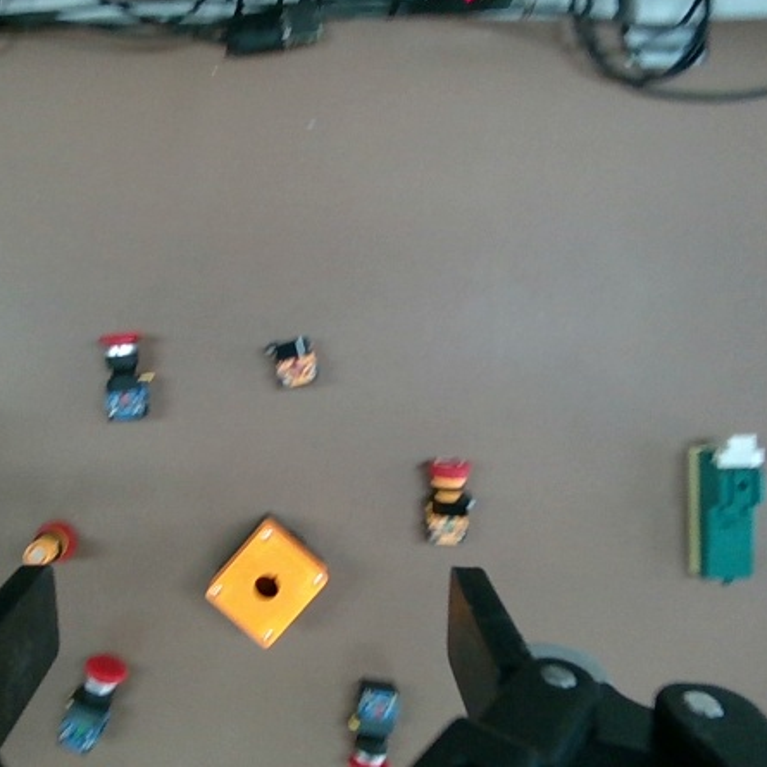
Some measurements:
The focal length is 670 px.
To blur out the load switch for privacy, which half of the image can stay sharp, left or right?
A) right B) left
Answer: B
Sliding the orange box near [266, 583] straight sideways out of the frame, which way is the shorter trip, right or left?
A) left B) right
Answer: A
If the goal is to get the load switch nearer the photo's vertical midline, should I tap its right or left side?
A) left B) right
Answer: B
